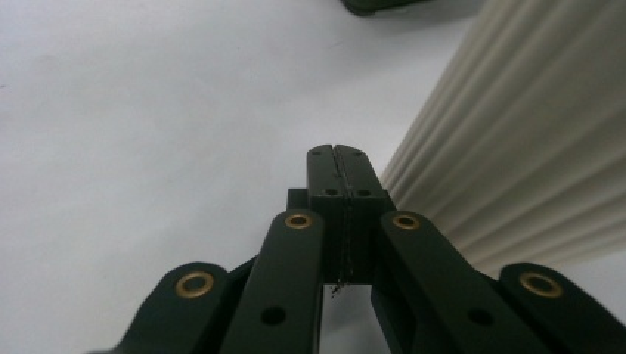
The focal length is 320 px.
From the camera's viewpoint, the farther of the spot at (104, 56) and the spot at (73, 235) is the spot at (104, 56).
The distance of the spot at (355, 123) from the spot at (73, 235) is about 11 centimeters.
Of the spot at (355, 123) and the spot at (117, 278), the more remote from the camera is the spot at (355, 123).
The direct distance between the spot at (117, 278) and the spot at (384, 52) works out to 15 centimeters.
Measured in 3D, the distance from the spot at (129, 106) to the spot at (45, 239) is 6 centimeters.
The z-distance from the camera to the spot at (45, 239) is 10 centimeters.
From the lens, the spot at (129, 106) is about 13 centimeters away.
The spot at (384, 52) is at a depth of 17 centimeters.
